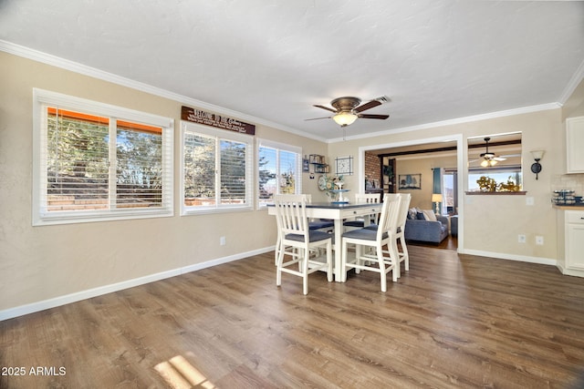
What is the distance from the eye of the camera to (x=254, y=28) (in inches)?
81.0

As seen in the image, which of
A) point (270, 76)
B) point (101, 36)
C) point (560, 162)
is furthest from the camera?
point (560, 162)

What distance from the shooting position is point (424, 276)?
327 centimetres

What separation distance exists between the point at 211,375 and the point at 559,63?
4089 millimetres

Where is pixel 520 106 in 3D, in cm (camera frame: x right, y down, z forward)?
(341, -132, 388)

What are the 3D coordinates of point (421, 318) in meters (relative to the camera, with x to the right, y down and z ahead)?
(1.08, 1.04, 2.17)

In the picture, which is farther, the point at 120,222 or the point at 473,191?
the point at 473,191

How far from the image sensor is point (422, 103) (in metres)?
3.71

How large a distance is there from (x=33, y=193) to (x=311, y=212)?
267cm

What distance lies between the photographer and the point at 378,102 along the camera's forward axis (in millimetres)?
2961

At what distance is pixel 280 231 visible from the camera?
10.1 ft

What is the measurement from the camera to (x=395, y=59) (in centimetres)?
252

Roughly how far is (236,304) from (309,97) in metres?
2.68

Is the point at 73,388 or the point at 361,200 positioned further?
the point at 361,200

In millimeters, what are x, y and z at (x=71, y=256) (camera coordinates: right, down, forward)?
(-2179, 614, 2570)

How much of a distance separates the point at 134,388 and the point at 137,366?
0.21 meters

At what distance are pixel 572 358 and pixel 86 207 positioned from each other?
414cm

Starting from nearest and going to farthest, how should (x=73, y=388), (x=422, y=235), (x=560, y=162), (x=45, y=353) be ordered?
(x=73, y=388), (x=45, y=353), (x=560, y=162), (x=422, y=235)

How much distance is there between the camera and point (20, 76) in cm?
232

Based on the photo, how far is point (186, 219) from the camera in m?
3.50

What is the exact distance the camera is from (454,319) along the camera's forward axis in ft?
7.07

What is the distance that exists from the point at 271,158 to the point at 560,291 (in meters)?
4.19

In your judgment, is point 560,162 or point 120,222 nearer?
point 120,222
